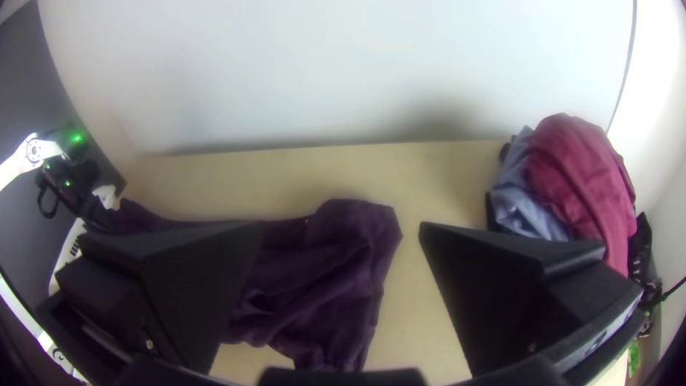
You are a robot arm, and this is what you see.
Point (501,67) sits 0.40 m from the camera.
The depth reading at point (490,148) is 0.40 m.
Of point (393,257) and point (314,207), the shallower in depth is point (393,257).
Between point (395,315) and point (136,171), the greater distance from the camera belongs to point (136,171).
